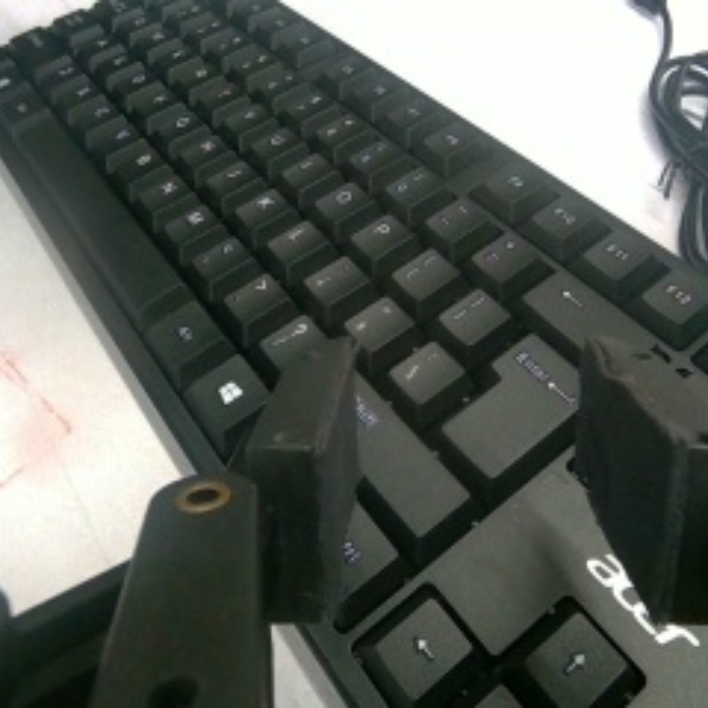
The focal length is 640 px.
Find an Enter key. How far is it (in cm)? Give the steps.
Location: (505, 435)
Opposite edges: (464, 470), (569, 365)
Span in pixels = √((569 - 464)² + (470 - 365)²) = 148 px
True span ≈ 3.4 cm
Distance from the camera = focal length · true span / span in pixels = 640 · 3.4 / 148 = 14.7 cm
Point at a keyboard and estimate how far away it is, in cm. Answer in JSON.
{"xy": [275, 205], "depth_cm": 18.7}
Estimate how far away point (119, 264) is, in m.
0.181
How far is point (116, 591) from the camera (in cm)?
6.7
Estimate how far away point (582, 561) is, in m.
0.123
